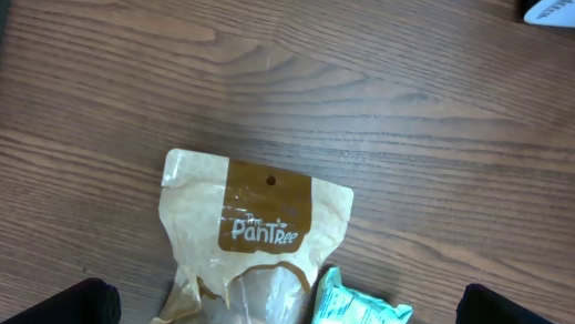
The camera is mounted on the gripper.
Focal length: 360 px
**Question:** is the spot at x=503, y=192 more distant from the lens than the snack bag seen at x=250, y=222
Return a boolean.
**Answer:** true

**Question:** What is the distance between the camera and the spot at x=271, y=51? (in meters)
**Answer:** 0.302 meters

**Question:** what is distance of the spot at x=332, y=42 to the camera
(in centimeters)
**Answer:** 30.6 centimeters

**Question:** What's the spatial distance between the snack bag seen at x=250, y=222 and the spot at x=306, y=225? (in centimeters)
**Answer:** 4.4 centimeters

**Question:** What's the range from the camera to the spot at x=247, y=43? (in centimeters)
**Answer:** 30.1 centimeters

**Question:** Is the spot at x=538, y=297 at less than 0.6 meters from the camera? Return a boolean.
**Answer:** true

